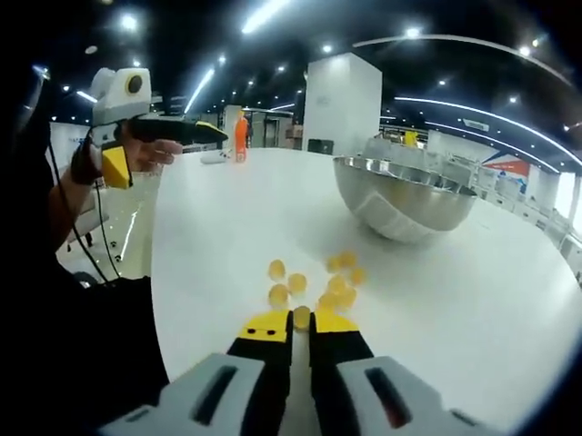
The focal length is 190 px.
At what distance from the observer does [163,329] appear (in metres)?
0.099

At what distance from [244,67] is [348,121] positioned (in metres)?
2.929

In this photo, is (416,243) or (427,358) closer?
(427,358)

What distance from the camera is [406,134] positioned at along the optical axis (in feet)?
6.881

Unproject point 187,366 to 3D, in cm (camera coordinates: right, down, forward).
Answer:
(-7.1, 9.4, 8.0)

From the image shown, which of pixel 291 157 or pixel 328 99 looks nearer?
pixel 291 157

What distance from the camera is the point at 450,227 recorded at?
16.1 centimetres

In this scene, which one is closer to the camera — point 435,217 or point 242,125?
point 435,217

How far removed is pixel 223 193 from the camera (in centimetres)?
39.2

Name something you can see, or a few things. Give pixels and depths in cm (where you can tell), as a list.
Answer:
- shiny stainless steel bowl (400,195): 15.3 cm
- white round table (473,300)

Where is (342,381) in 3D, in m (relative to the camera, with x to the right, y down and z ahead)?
(0.014, 0.054, 0.046)

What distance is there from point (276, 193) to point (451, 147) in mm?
8093

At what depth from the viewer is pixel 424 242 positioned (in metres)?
0.258

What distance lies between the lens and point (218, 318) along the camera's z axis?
4.84 inches

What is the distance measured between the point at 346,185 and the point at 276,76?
519.8cm

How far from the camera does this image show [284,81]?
13.489 ft

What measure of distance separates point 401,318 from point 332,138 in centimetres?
317.3

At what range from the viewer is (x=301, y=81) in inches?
161.05
